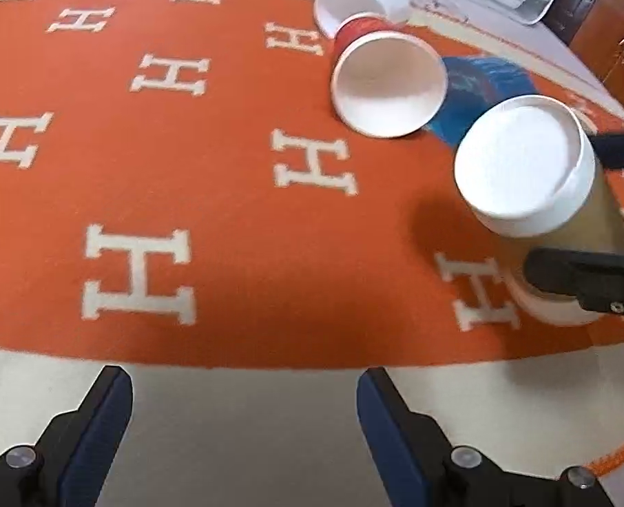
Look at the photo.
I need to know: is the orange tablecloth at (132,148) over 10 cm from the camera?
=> yes
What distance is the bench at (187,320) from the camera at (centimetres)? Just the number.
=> 16.5
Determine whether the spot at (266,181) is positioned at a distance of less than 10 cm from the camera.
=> no
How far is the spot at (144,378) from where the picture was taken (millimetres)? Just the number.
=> 146
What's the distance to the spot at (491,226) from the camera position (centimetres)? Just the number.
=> 15.3
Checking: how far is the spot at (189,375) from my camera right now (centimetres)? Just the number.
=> 15.3
